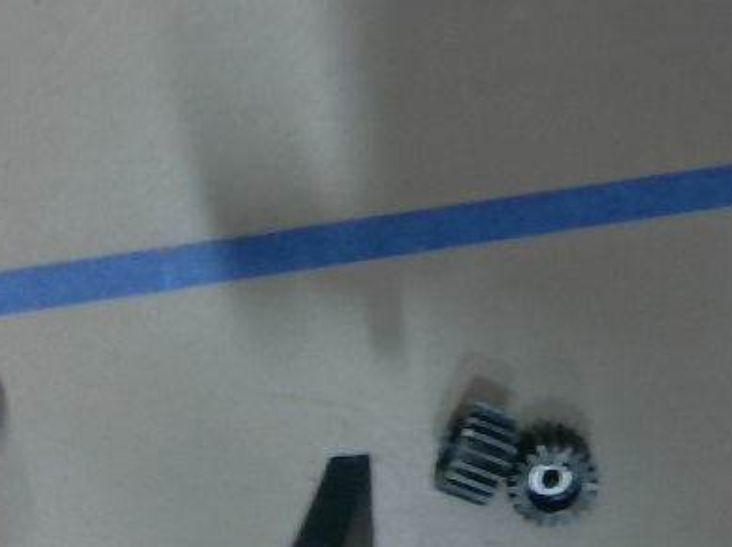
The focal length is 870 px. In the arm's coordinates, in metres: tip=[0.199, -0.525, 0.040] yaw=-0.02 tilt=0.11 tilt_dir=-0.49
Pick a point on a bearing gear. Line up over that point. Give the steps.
Bearing gear: at (554, 480)
Spot straight below the gripper: (527, 386)
Offset right in the picture ≈ 0.005 m
Offset up in the picture ≈ -0.022 m
Picture right, in the arm's axes = (cos(yaw), sin(yaw)) = (cos(-0.02), sin(-0.02)) = (1.000, -0.020)
Picture up, in the arm's axes = (-sin(yaw), cos(yaw)) = (0.020, 1.000)
Move = offset right × picture right + offset up × picture up = 0.005 × (1.000, -0.020) + (-0.022) × (0.020, 1.000) = (0.005, -0.022) m
Goal = tip + move = (0.199, -0.525) + (0.005, -0.022) = (0.204, -0.547) m
Distance to move = √(0.005² + (-0.022)²) = 0.023 m
Already lined up (within 0.02 m)? 0.023 ≥ 0.02, so no
